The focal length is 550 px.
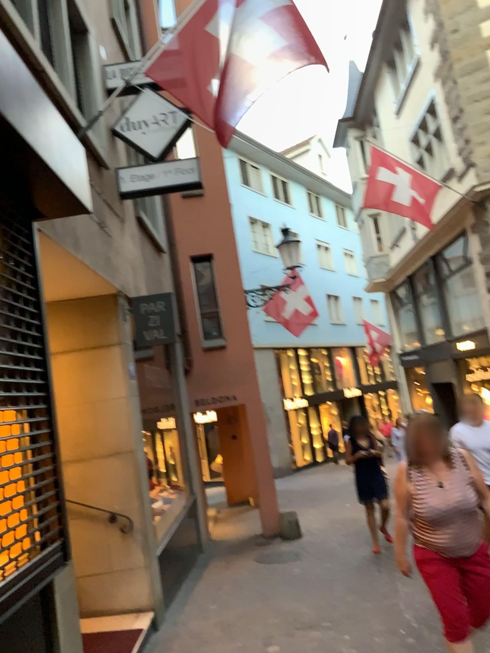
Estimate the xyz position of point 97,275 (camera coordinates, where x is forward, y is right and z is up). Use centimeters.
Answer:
(448, -120, 36)

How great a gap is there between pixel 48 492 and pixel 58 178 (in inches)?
62.7

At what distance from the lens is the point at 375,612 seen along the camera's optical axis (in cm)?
437

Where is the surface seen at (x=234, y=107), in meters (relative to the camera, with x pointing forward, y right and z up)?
(3.82, -0.06, 1.48)

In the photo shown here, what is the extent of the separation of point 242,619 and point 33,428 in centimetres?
292

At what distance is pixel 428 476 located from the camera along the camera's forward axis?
3.09 m

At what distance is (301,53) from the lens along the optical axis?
387 centimetres

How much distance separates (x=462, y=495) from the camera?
117 inches

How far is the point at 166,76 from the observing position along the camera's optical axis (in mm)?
4426

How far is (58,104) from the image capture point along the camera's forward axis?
300 cm

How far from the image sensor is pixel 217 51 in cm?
432

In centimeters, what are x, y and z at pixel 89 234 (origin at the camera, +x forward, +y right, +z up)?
(434, -123, 67)

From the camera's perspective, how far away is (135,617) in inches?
168

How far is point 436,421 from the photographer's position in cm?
315

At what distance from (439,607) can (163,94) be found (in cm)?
410

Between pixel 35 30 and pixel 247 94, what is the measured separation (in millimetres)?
1487
